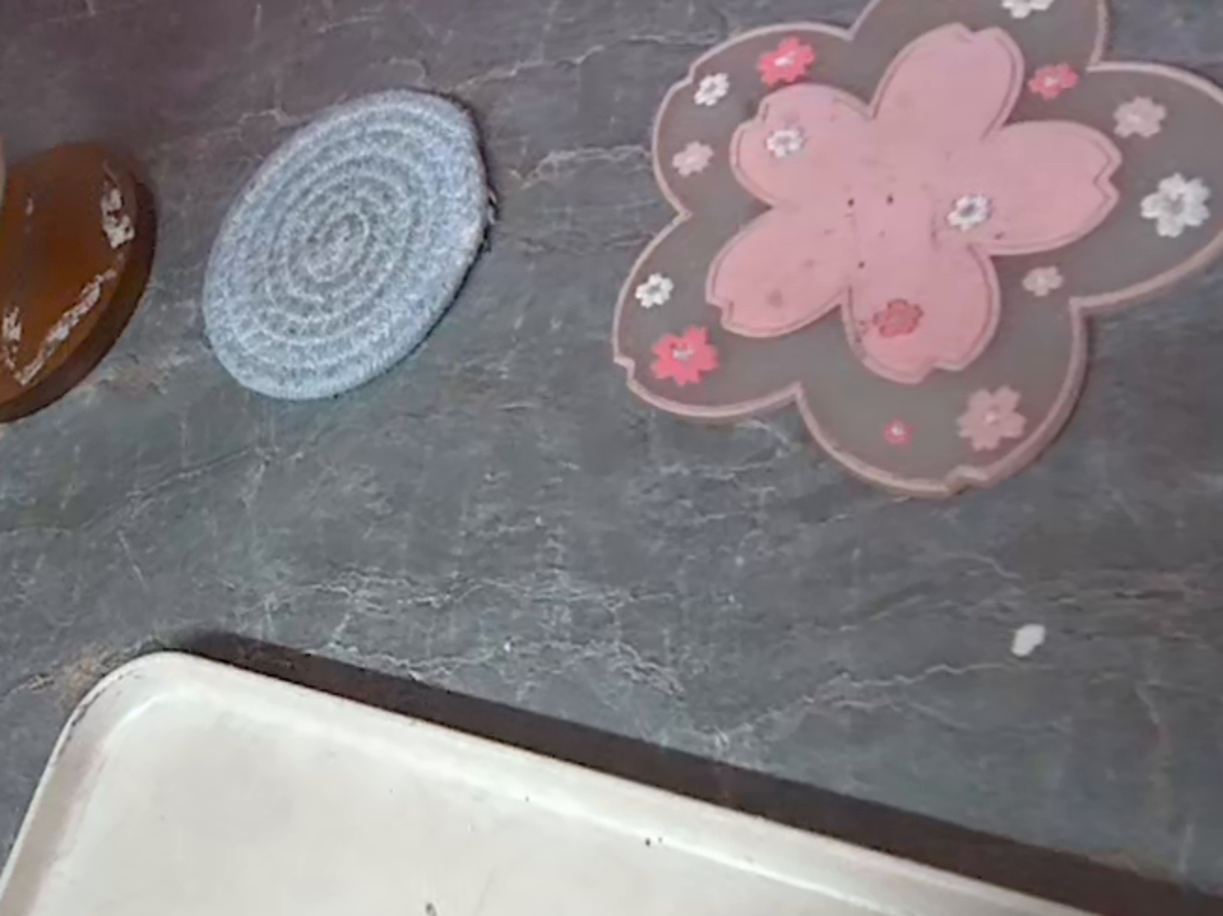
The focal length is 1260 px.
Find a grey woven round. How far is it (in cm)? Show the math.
Pixel: (354, 229)
Edge pixels: (243, 385), (451, 103)
Apparent size = √((451 - 243)² + (385 - 103)²) = 350 px
Physical size ≈ 10.9 cm
Depth = focal length · physical size / apparent size = 1260 · 10.9 / 350 = 39.2 cm
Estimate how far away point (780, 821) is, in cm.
28.4
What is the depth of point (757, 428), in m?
0.323
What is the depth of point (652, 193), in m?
0.368
